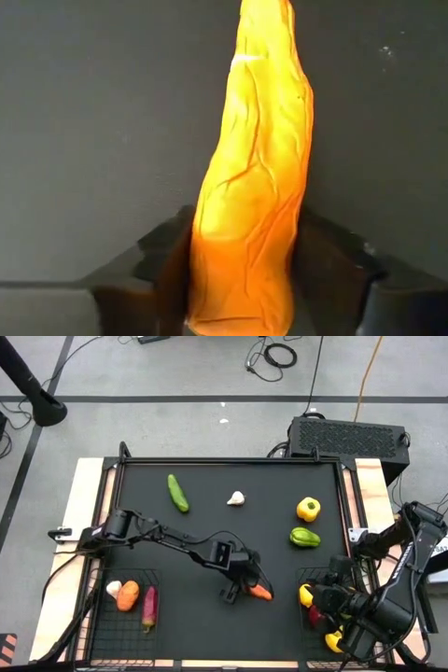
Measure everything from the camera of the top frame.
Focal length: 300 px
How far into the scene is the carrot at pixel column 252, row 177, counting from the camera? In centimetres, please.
Roughly 8.5 centimetres.
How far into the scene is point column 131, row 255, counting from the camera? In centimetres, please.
Roughly 7.0 centimetres.
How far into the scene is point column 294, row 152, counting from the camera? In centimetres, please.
Roughly 8.8 centimetres.
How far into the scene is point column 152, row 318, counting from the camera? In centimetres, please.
Roughly 5.5 centimetres.
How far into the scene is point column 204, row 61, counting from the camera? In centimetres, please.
Roughly 12.2 centimetres.
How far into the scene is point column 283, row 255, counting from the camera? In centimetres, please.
Roughly 8.6 centimetres.
